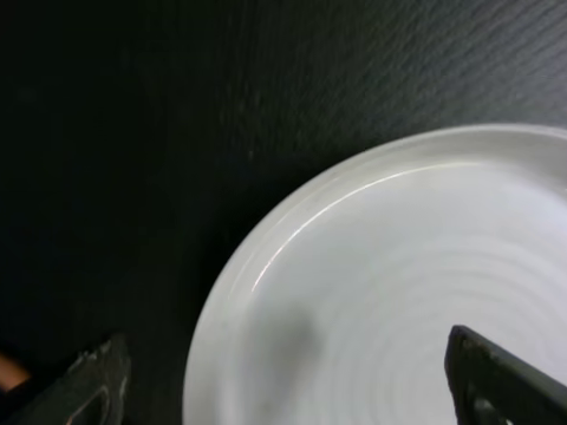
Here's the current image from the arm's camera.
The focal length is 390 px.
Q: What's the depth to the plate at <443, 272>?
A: Around 0.134 m.
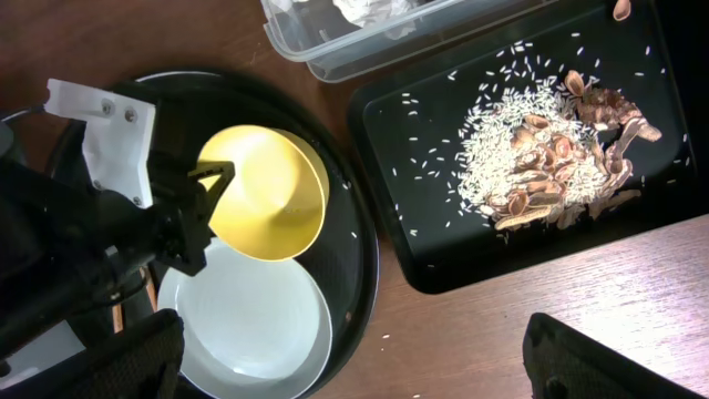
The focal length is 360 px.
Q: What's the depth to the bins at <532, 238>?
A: Around 0.323 m.
